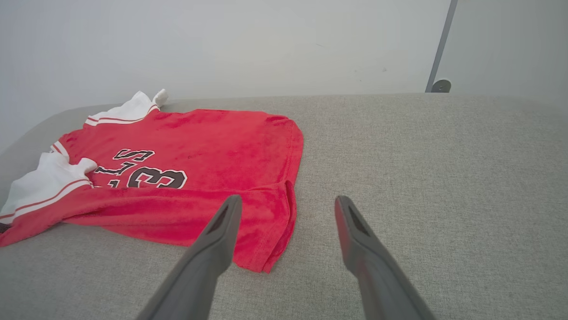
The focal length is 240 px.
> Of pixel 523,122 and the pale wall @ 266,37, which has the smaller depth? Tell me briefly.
Of the pale wall @ 266,37 and pixel 523,122, the one nearer the lens is pixel 523,122.
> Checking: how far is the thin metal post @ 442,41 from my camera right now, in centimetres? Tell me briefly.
From where the picture was taken, the thin metal post @ 442,41 is about 50.4 centimetres away.
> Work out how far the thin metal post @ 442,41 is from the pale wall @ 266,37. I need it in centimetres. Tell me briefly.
The thin metal post @ 442,41 and the pale wall @ 266,37 are 39.4 centimetres apart.
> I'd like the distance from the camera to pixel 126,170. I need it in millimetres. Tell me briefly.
Along the camera's viewing axis, pixel 126,170 is 329 millimetres out.
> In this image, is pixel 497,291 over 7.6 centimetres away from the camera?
Yes.
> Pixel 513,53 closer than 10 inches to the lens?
No.
